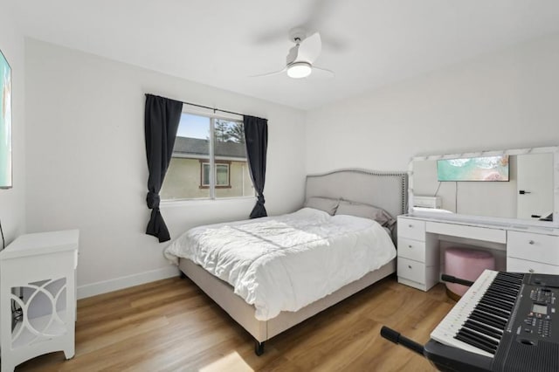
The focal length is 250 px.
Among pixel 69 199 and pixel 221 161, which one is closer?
pixel 69 199

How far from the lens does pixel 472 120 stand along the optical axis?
269cm

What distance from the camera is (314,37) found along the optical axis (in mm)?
2002

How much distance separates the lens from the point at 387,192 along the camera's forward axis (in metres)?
3.36

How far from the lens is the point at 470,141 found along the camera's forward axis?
107 inches

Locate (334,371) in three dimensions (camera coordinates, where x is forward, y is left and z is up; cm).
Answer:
(158, -36, -119)

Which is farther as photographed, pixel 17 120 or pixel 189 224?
pixel 189 224

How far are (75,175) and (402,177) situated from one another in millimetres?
3769

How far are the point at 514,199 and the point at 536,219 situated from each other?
24 cm

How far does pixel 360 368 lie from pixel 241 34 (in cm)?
280

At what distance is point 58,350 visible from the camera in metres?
1.67

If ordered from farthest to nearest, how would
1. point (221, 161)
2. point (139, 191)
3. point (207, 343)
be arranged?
1. point (221, 161)
2. point (139, 191)
3. point (207, 343)

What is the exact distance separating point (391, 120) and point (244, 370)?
3271 millimetres

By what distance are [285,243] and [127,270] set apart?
76.0 inches

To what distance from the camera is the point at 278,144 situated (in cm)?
423

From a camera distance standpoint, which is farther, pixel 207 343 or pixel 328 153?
pixel 328 153

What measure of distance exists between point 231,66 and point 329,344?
9.62 feet

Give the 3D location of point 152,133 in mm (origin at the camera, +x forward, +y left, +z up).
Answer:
(2895, 1497, 623)

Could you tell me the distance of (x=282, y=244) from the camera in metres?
2.18

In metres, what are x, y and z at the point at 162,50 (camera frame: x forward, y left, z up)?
(2.52, 1.20, 1.39)

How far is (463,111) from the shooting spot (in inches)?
109

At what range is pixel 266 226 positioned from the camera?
9.71 ft

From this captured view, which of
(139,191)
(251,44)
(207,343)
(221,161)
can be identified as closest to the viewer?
(207,343)
